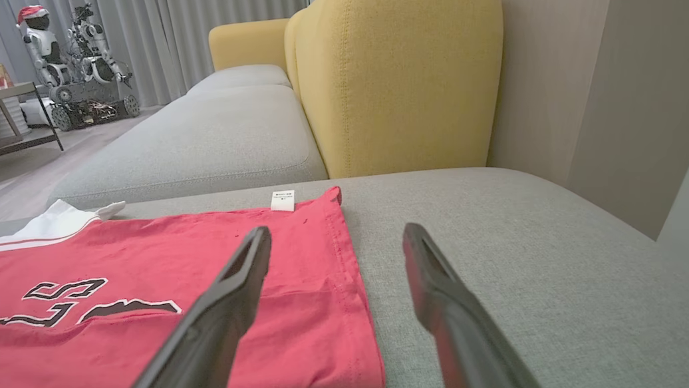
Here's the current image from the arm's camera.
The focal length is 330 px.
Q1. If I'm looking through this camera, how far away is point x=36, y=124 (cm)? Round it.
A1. 283 cm

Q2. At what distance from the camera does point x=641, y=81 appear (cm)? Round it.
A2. 46 cm

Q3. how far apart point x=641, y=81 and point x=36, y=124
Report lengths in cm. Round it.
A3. 402 cm

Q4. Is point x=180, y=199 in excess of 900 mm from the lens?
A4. no

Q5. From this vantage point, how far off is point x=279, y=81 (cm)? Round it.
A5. 176 cm

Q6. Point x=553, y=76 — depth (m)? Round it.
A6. 0.51 m

